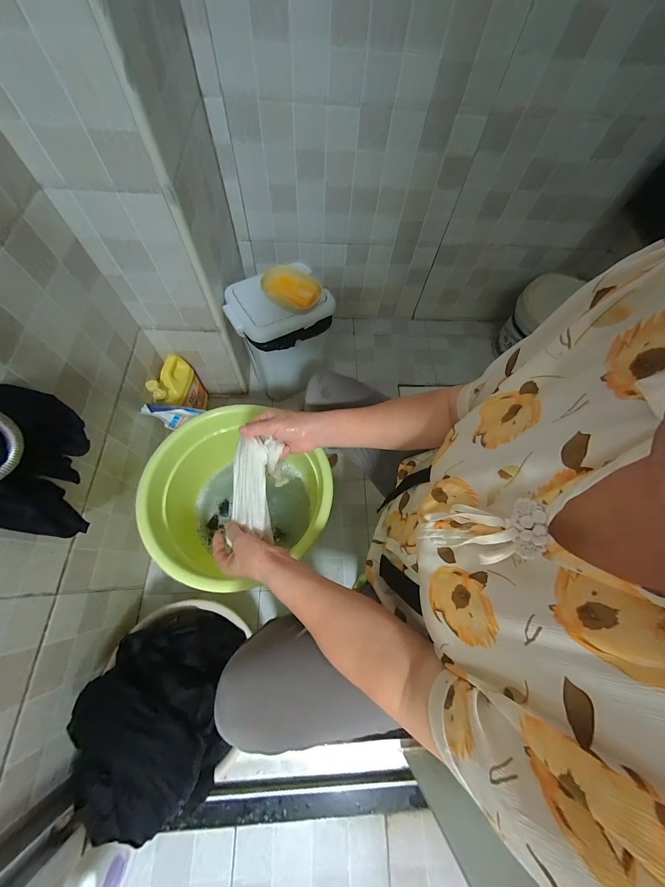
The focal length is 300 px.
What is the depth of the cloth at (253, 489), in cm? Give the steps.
Opposite edges: (262, 437), (251, 533)
Physical size ≈ 15.0 cm
Size in pixels = sqrt((262 - 251)^2 + (533 - 437)^2) = 97 px
Distance from the camera = focal length * physical size / size in pixels = 300 * 15.0 / 97 = 46.4 cm
